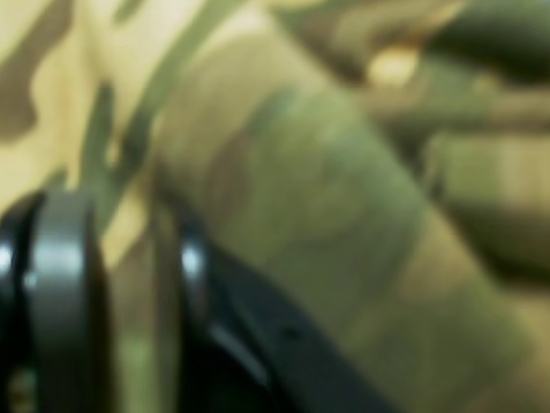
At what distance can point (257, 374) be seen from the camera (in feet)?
0.254

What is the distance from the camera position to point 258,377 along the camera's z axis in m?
0.077

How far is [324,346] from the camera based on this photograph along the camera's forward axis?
0.083m

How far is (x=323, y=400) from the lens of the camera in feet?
0.233

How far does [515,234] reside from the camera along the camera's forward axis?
0.418 ft

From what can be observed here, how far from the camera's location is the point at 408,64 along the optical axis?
15.4 cm

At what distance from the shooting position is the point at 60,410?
3.49 inches

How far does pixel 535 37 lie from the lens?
148 mm
